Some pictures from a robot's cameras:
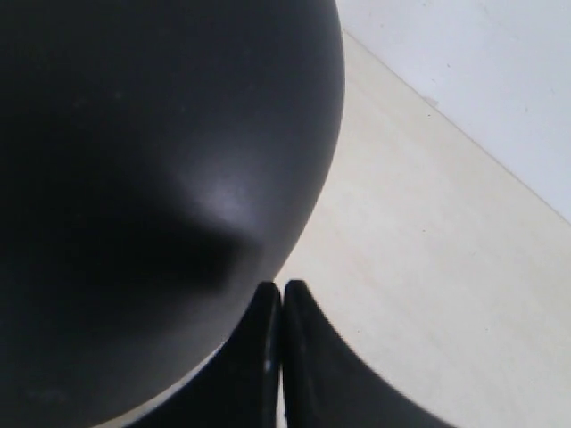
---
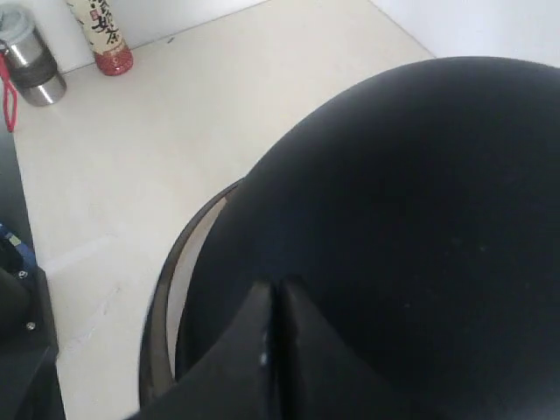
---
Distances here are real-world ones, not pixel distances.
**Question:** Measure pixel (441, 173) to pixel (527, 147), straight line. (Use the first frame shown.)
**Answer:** 10.3 centimetres.

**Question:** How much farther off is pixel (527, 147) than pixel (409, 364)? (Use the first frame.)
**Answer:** 7.4 centimetres.

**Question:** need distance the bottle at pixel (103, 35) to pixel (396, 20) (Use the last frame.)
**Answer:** 54.1 centimetres.

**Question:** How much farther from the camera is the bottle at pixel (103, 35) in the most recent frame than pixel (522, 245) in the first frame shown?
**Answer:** 19.0 centimetres.

